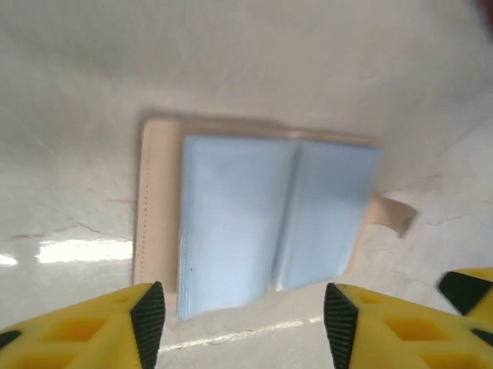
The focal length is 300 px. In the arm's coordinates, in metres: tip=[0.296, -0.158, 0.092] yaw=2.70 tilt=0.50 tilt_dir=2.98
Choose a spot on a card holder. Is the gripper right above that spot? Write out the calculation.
Card holder: at (235, 180)
Spot straight below the gripper: (178, 217)
Error right in the image ≈ 0.030 m
Error up in the image ≈ 0.015 m
Image right, in the arm's axes = (cos(yaw), sin(yaw)) = (cos(2.70), sin(2.70)) = (-0.904, 0.427)
Image up, in the arm's axes = (-sin(yaw), cos(yaw)) = (-0.427, -0.904)
Move = error right × image right + error up × image up = 0.030 × (-0.904, 0.427) + 0.015 × (-0.427, -0.904) = (-0.034, -0.001) m
New position = tip + move = (0.296, -0.158) + (-0.034, -0.001) = (0.262, -0.159) m
Distance to move = √((-0.034)² + (-0.001)²) = 0.034 m
Lined up (within 0.02 m)? 0.034 ≥ 0.02, so no
